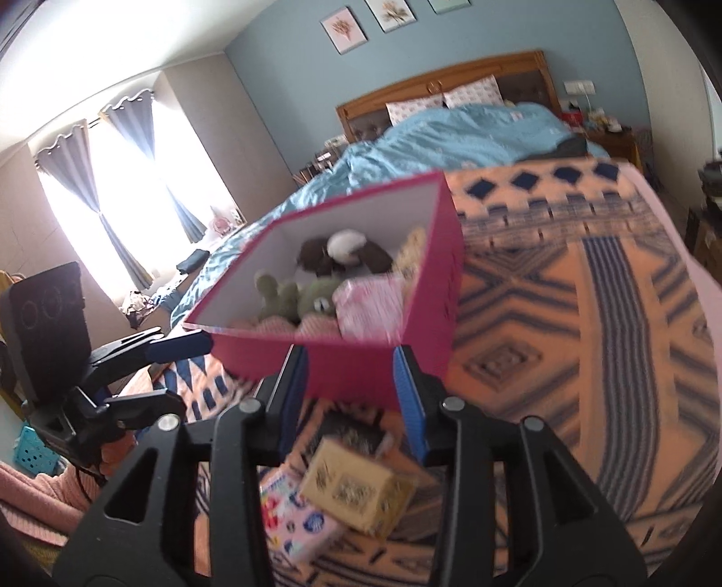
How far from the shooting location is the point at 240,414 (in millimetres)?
72

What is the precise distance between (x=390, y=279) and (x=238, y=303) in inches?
9.13

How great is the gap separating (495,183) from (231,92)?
2953 millimetres

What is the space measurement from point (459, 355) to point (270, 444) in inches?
8.12

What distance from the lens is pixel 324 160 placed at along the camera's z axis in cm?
241.8

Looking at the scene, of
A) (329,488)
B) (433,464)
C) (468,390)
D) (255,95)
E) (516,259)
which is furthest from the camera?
(255,95)

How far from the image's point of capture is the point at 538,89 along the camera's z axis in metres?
1.157

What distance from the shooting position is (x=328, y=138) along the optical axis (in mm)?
2393

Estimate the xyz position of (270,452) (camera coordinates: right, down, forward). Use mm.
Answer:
(-22, 47, 64)

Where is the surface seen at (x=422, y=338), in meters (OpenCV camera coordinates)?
(0.046, 0.035, 0.169)

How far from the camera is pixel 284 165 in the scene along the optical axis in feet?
9.279

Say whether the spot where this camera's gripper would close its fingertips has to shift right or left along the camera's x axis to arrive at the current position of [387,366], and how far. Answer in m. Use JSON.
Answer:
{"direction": "right", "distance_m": 0.022}

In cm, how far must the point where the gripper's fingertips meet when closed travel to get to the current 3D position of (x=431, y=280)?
9.5

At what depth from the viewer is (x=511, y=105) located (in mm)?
1287

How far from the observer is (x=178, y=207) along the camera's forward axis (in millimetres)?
2146

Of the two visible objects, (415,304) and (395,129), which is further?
(395,129)

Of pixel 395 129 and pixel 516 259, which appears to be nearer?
pixel 516 259

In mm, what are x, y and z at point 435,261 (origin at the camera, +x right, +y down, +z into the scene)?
(65, -17, 204)

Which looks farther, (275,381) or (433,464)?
(275,381)

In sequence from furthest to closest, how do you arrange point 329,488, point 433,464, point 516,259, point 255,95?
point 255,95
point 516,259
point 329,488
point 433,464

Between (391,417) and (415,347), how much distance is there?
0.097m

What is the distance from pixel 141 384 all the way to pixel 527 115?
1874 millimetres

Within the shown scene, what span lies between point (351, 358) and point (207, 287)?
103.7 cm

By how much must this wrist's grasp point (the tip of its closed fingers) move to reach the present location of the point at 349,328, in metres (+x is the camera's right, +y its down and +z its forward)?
(-0.002, 0.005, 0.125)

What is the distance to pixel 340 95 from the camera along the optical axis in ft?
6.630

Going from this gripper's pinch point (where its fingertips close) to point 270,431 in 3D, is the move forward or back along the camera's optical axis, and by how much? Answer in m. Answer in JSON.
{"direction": "back", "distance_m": 0.059}

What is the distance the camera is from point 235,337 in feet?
0.745
